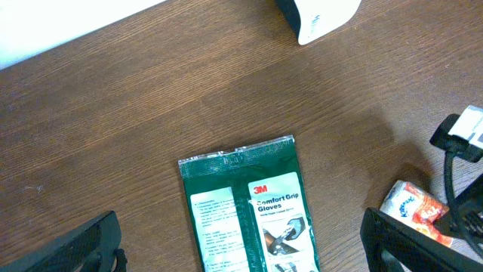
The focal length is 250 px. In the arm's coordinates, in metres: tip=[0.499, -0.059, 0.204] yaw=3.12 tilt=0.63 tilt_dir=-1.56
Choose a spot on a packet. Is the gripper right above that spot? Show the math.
Packet: pixel (250, 216)
Where the gripper would land: (244, 194)
Error right in the image ≈ 0.008 m
Error up in the image ≈ -0.026 m
Image right, in the arm's axes = (cos(yaw), sin(yaw)) = (cos(3.12), sin(3.12)) = (-1.000, 0.022)
Image up, in the arm's axes = (-sin(yaw), cos(yaw)) = (-0.022, -1.000)
Move = error right × image right + error up × image up = 0.008 × (-1.000, 0.022) + (-0.026) × (-0.022, -1.000) = (-0.007, 0.026) m
New position = tip + move = (0.499, -0.059) + (-0.007, 0.026) = (0.492, -0.033) m
Distance to move = √((-0.007)² + 0.026²) = 0.027 m
Lined up (within 0.02 m)? 0.027 ≥ 0.02, so no
